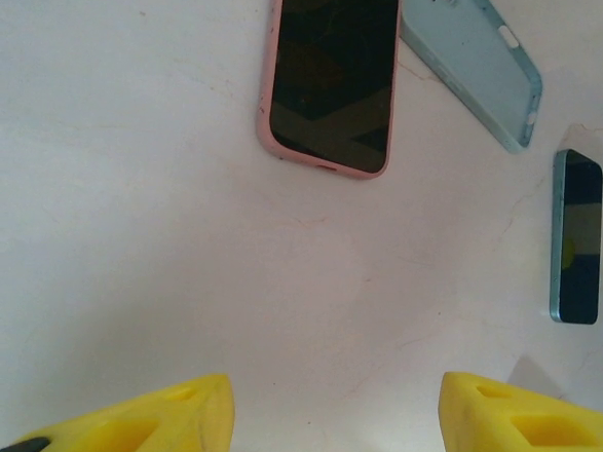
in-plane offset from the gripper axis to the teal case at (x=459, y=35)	8.4 centimetres right and 8.1 centimetres up
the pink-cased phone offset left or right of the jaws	2.9 centimetres left
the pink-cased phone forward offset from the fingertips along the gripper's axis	11.0 centimetres
